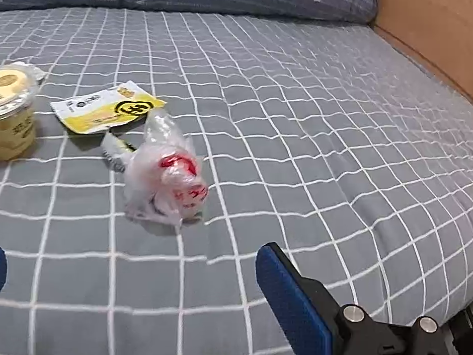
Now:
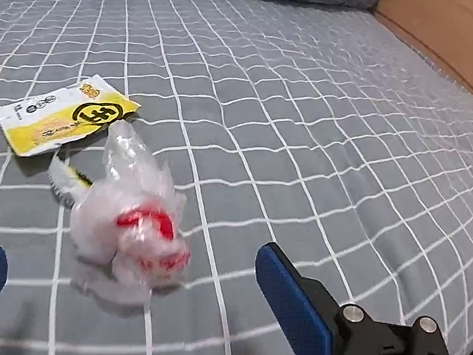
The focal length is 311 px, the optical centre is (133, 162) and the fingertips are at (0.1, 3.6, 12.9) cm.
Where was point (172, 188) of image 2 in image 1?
[194, 152]
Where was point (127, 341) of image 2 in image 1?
[165, 251]
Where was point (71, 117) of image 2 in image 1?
[113, 111]
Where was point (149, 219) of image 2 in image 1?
[182, 162]
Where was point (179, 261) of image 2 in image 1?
[201, 192]
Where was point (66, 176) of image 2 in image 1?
[116, 146]
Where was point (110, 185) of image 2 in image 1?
[152, 145]
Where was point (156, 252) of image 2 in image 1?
[186, 184]
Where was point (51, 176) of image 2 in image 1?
[103, 149]
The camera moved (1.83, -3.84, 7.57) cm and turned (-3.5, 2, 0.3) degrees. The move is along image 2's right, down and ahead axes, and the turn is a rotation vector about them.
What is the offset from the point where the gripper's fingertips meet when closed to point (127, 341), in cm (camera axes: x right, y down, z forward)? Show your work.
Same point in image 1: (165, 251)
Lens distortion: too large to triangulate
Estimated depth ≈ 13.6 cm
Right of the camera ≈ -0.3 cm
Down from the camera ≈ 8.9 cm
From the fingertips = (right, down, depth) − fingertips = (-0.3, 8.9, 13.6) − (0.1, 3.6, 12.9) = (-0.4, 5.3, 0.7) cm
Would closing now pinch that exact spot? no
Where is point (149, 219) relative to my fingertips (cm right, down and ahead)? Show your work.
Same point in image 1: (182, 162)
Lens distortion: small
Corrected for the turn = (182, 162) rotated by (3.5, -2, -0.3) degrees = (171, 143)
Parallax in y = 143 − 219 = -76 px
Pixels from centre = 143 − 162 = -19 px
Depth = (focal length × move down − pixels from centre × move ahead) / parallax = (311 × (-3.84) − (-19) × 7.57) / (-76) = (-1194.24 − (-143.83)) / (-76) = -1050.41 / (-76) = 13.8 cm
Right of the camera = (x − centre x) × depth / focal length = (149 − 133) × 13.8 / 311 = 0.7 cm
Down from the camera = (y − centre y) × depth / focal length = (219 − 162) × 13.8 / 311 = 2.5 cm
From the fingertips = (right, down, depth) − fingertips = (0.7, 2.5, 13.8) − (0.1, 3.6, 12.9) = (0.6, -1.1, 0.9) cm
Would closing now pinch that exact spot? maybe
